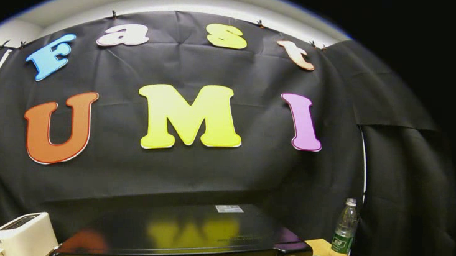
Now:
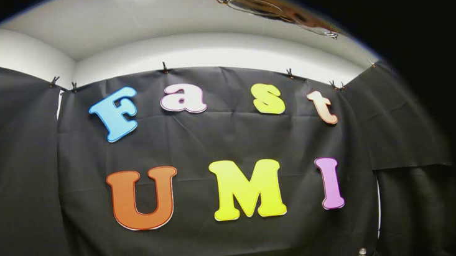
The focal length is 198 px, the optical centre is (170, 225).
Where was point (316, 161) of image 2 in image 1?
[284, 95]
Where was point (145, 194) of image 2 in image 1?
[60, 123]
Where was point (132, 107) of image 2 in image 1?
[67, 48]
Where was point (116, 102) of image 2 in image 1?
[53, 48]
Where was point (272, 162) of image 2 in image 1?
[223, 89]
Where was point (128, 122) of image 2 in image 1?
[59, 61]
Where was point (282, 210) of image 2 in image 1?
[235, 142]
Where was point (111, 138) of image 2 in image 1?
[38, 77]
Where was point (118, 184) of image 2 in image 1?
[35, 117]
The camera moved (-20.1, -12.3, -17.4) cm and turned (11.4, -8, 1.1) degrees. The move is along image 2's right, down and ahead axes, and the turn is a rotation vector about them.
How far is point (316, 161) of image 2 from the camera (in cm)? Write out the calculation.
Match in image 1: (284, 95)
Lens distortion: too large to triangulate
Estimated depth ≈ 70.4 cm
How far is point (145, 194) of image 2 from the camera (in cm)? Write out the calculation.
Match in image 1: (60, 123)
Lens distortion: too large to triangulate
Estimated depth ≈ 82.2 cm
